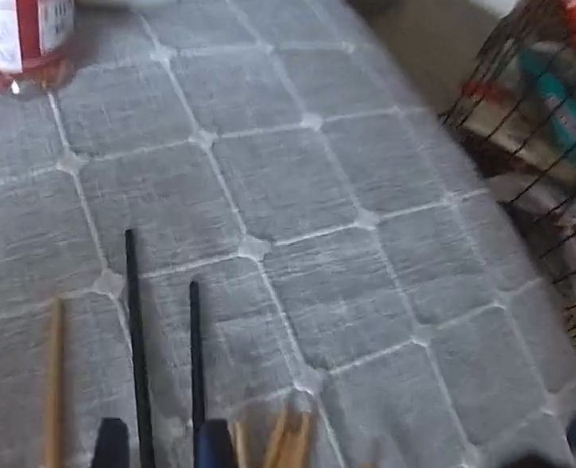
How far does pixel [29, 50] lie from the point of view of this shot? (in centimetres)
21.5 centimetres
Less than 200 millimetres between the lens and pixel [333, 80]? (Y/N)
N
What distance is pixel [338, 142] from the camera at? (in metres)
0.300 metres
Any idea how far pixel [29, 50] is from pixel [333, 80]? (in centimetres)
19.5 centimetres
